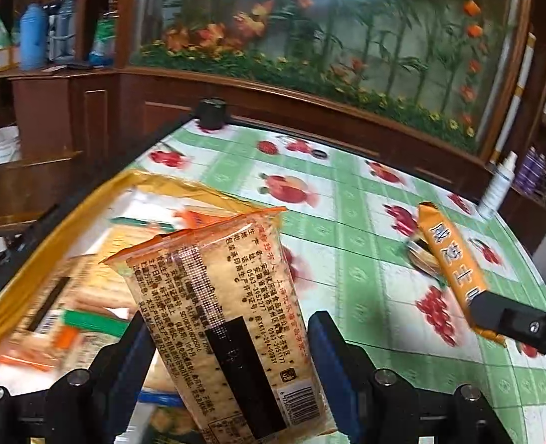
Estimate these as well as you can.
Q1. What's the z-distance of the point at column 287, row 42 from the camera? Don't use digits.
A1. one hundred sixteen centimetres

Q2. How far is the point at column 139, row 151 from where the picture was taken? Don't use digits.
A2. forty-five centimetres

Q3. In this picture, how far from the camera is the point at column 370, row 5? Don't use digits.
A3. one hundred three centimetres

Q4. Can you measure the point at column 287, row 42 to the point at column 457, row 151? Don't use digits.
A4. ninety-two centimetres

Q5. How much distance separates the camera from the point at column 197, row 241? Don't use digits.
A5. eleven centimetres

Q6. please estimate depth for the point at column 457, row 151
Don't use digits.
A6. one hundred twenty-six centimetres

Q7. Judge whether the point at column 381, row 331 lies more than 60 centimetres away from the camera. (yes/no)
A7. no

